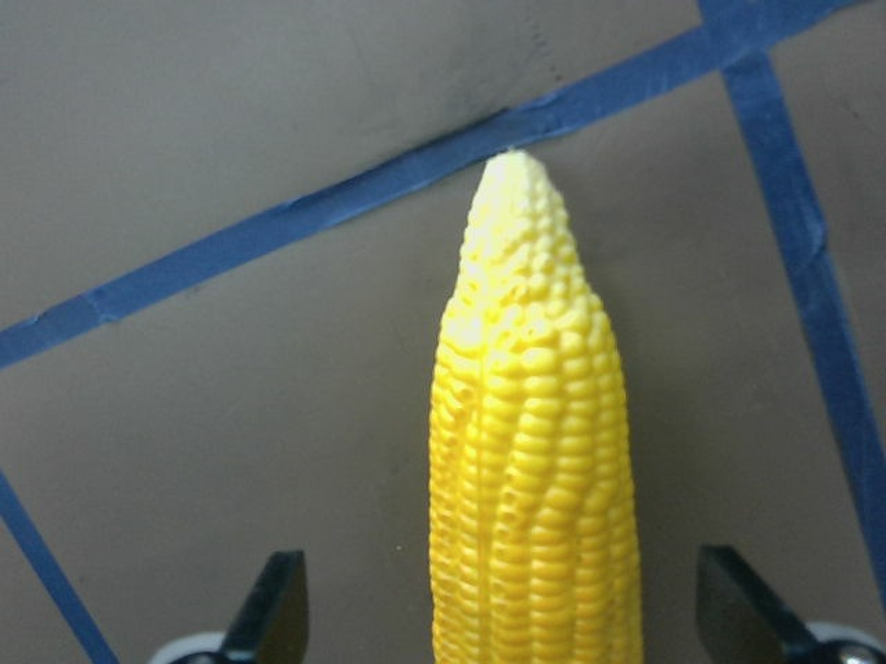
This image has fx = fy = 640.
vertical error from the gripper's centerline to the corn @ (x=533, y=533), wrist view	Up: 2.1 centimeters.
